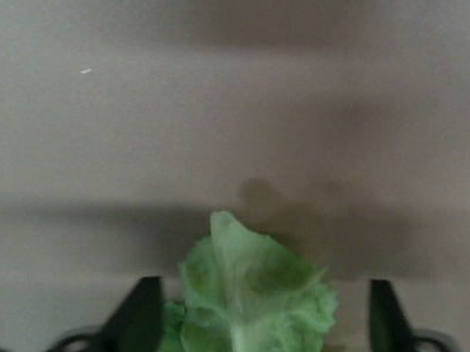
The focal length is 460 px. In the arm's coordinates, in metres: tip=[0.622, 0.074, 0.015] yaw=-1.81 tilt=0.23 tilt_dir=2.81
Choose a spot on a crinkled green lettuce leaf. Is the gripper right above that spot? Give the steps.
Crinkled green lettuce leaf: at (254, 338)
Spot straight below the gripper: (268, 298)
Error right in the picture ≈ -0.005 m
Error up in the picture ≈ -0.017 m
Picture right, in the arm's axes = (cos(yaw), sin(yaw)) = (cos(-1.81), sin(-1.81)) = (-0.237, -0.972)
Picture up, in the arm's axes = (-sin(yaw), cos(yaw)) = (0.972, -0.237)
Move = error right × picture right + error up × picture up = -0.005 × (-0.237, -0.972) + (-0.017) × (0.972, -0.237) = (-0.015, 0.009) m
Target = tip + move = (0.622, 0.074) + (-0.015, 0.009) = (0.607, 0.083) m
Distance to move = √((-0.015)² + 0.009²) = 0.017 m
Lined up (within 0.02 m)? 0.017 < 0.02, so yes
